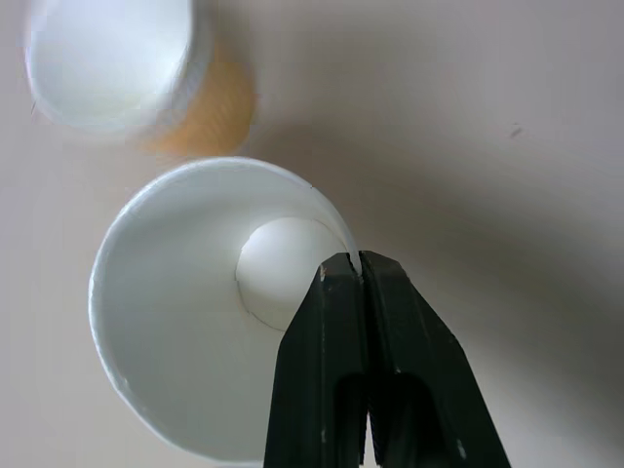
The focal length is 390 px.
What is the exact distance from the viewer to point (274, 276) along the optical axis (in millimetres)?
159

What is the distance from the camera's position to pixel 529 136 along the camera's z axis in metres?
0.191

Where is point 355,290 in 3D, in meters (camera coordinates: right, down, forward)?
(0.008, 0.011, 0.074)

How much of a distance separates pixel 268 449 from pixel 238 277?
0.111m

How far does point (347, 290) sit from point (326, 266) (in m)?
0.011

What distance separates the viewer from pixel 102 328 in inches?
3.77

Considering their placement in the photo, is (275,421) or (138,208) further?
(138,208)

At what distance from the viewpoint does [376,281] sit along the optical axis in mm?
75

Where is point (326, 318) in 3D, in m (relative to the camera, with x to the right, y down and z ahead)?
(0.002, 0.014, 0.067)

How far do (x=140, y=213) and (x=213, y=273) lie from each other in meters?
0.054

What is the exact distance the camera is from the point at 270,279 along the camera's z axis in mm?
159

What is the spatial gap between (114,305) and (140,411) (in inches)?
1.10

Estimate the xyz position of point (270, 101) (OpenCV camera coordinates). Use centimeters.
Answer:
(-2.5, -8.0, 22.9)

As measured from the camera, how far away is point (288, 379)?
2.40 inches

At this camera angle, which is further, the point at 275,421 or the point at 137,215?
the point at 137,215

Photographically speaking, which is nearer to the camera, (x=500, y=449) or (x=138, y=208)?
(x=500, y=449)

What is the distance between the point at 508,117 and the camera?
193 millimetres

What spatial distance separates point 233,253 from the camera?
156mm

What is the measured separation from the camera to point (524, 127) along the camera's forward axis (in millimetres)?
191

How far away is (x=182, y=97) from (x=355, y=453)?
146 mm

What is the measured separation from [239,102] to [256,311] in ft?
0.380
